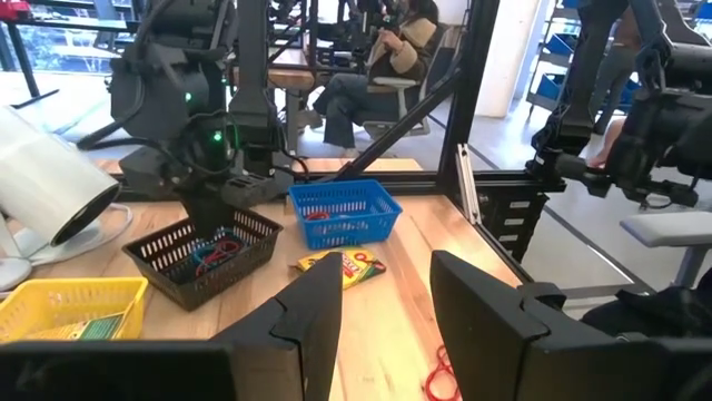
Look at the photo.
* **wrist-cam vertical offset from the gripper axis to the yellow tray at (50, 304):** down 15.9 centimeters
* **the yellow tray left-right offset from the fingertips:** left 31.6 centimeters
* **range to the yellow tray:** 35.4 centimeters
